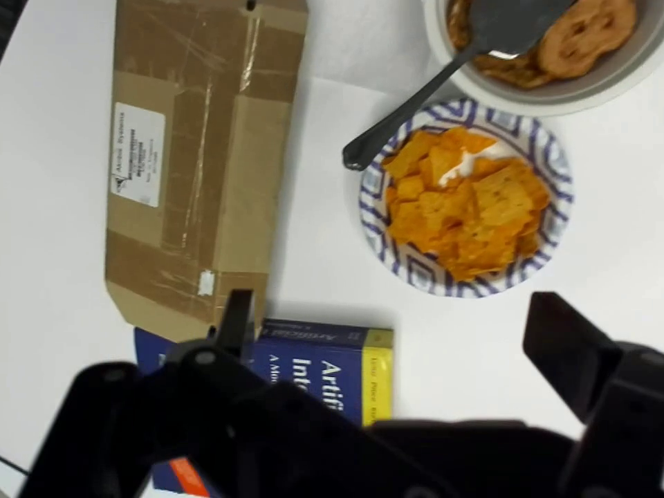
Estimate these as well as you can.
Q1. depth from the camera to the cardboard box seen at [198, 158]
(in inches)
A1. The cardboard box seen at [198, 158] has a depth from the camera of 15.1 inches.

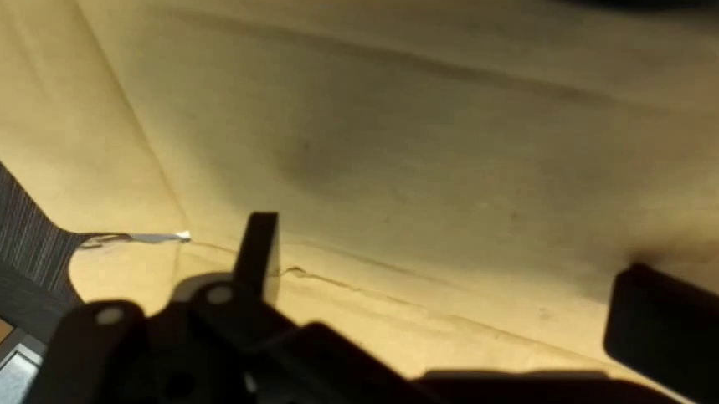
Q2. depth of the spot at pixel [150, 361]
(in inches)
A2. The spot at pixel [150, 361] has a depth from the camera of 4.4 inches.

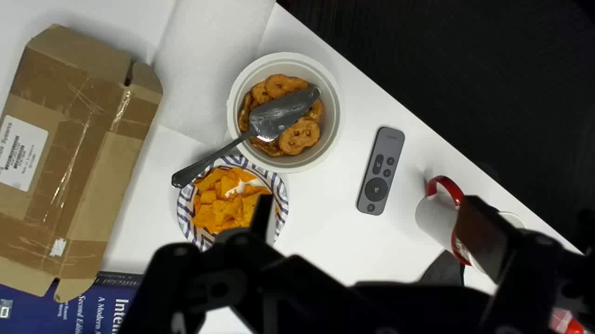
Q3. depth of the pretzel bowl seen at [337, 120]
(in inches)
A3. The pretzel bowl seen at [337, 120] has a depth from the camera of 19.5 inches.

